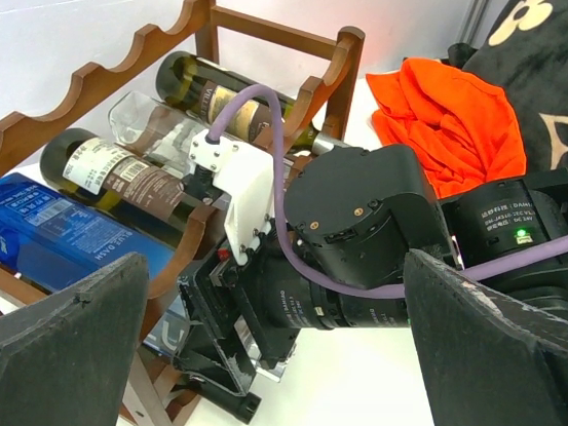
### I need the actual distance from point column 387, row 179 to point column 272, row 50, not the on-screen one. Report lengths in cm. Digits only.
65.6

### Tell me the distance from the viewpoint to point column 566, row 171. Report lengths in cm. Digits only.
24.4

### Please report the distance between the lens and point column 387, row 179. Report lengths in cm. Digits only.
20.3

